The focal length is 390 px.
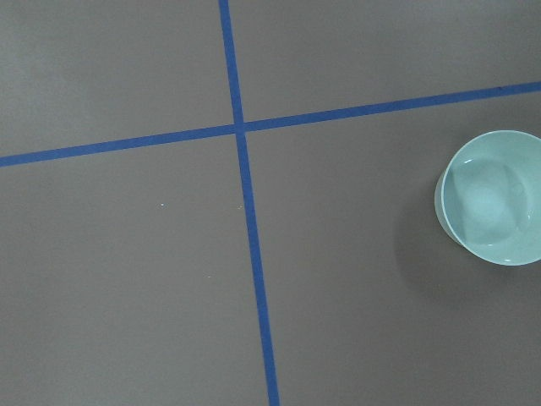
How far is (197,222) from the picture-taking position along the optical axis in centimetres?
39.4

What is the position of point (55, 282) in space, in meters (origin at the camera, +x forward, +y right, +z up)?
(0.391, -0.215, -0.077)

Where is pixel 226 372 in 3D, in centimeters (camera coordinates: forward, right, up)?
(38.2, -4.3, -16.3)

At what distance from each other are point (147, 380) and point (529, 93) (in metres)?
0.480

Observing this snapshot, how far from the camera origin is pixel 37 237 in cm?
39.4

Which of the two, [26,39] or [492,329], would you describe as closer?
[492,329]

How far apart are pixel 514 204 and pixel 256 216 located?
25.7 centimetres

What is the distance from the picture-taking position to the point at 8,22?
0.412 metres

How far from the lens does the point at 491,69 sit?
402mm

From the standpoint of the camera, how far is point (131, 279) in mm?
390

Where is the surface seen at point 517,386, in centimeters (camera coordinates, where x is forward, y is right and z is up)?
(37.6, 23.9, -17.6)

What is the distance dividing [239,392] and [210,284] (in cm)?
10.7

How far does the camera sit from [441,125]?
399 millimetres

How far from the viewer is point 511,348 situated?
0.379 meters

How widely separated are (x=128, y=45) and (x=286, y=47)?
16.4cm

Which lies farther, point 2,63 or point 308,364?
point 2,63

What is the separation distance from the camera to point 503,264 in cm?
35.6

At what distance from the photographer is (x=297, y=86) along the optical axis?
0.403 metres

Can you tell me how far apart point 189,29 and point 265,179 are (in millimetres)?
177

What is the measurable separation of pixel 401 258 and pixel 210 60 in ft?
0.916
